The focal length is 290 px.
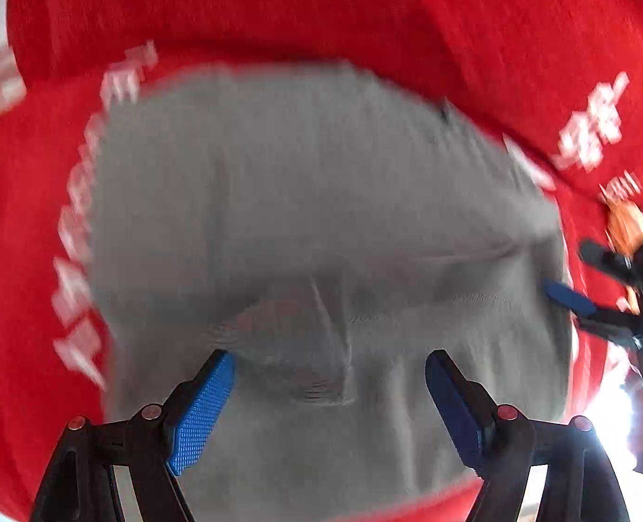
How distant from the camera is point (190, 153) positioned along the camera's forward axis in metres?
0.156

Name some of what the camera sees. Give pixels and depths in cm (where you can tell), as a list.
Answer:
- folded grey sweater (327, 218): 17.1 cm
- red cover (8, 284)

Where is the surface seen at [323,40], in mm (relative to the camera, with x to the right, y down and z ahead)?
(1, -196, 200)

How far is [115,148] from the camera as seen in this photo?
0.475 ft

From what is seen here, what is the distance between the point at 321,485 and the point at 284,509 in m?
0.028

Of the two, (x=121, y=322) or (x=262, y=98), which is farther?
(x=262, y=98)

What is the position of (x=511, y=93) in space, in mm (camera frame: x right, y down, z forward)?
(201, -184, 220)

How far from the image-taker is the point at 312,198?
172 mm

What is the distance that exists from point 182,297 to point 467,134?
0.970ft

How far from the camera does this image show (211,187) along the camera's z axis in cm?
15.4

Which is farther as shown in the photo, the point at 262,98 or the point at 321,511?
the point at 262,98

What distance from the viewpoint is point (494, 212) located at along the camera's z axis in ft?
0.735

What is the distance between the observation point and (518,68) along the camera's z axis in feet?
0.624

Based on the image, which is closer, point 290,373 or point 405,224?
point 290,373

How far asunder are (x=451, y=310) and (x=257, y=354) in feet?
0.420

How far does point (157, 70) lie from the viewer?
0.576ft

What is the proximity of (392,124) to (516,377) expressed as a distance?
235 mm

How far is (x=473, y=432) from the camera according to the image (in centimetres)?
6.4
